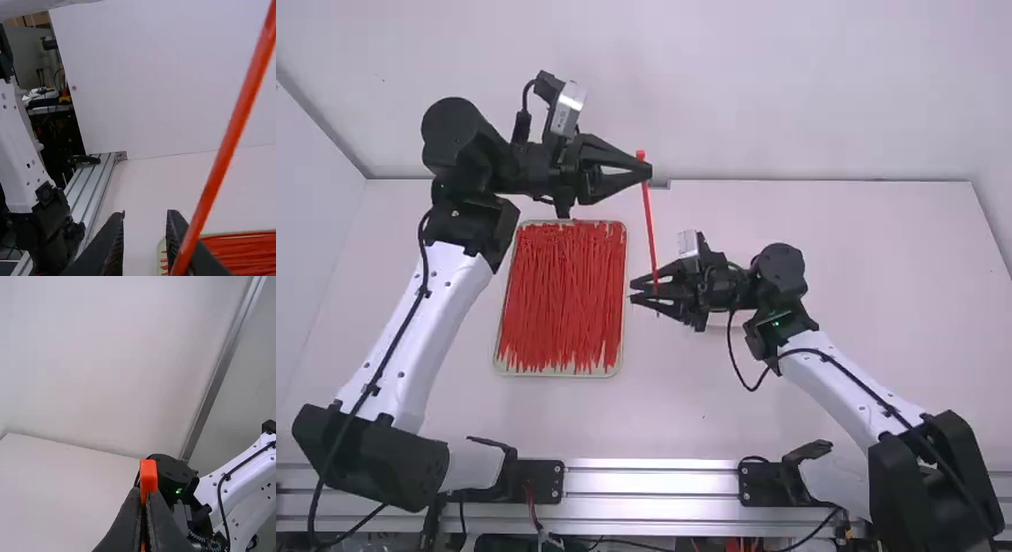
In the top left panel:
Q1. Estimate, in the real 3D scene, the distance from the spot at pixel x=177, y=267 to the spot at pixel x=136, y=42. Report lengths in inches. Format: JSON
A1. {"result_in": 29.1}

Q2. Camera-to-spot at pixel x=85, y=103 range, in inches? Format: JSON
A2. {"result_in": 31.8}

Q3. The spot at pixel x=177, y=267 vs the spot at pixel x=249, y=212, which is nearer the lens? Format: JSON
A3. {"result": "spot at pixel x=177, y=267"}

